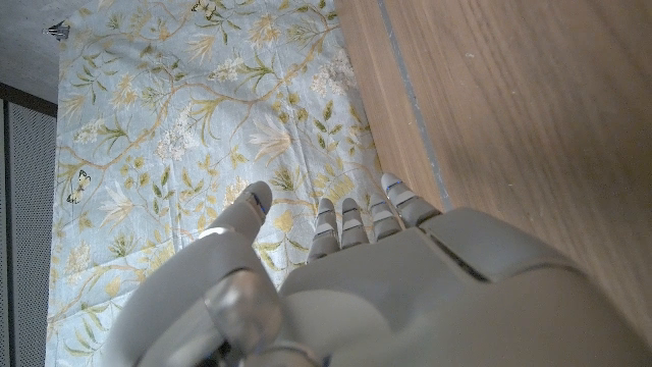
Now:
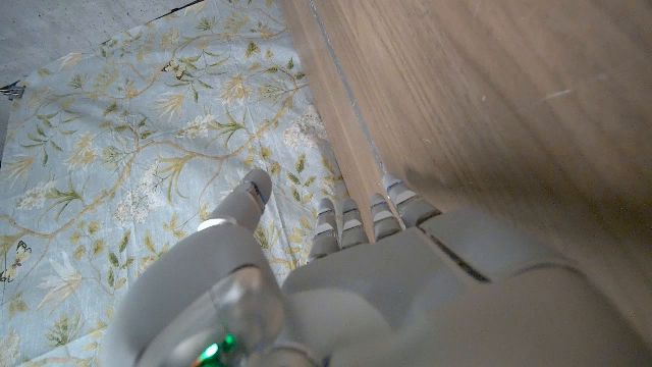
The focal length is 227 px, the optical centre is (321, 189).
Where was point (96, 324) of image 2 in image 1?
[146, 243]
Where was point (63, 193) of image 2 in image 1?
[111, 130]
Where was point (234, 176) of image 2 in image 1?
[262, 120]
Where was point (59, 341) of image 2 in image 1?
[119, 253]
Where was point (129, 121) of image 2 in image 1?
[164, 63]
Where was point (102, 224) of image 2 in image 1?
[145, 160]
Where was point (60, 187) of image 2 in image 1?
[108, 124]
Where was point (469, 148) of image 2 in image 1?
[515, 53]
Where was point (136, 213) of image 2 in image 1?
[174, 151]
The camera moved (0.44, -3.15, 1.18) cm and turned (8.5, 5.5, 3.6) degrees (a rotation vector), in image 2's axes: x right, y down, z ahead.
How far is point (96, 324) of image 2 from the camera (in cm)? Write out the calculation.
Same point in image 1: (146, 243)
Lens distortion: small, but non-square pixels can throw off triangulation
Depth ≈ 45.7 cm
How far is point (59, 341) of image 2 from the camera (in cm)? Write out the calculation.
Same point in image 1: (119, 253)
Lens distortion: small, but non-square pixels can throw off triangulation
Depth ≈ 45.2 cm
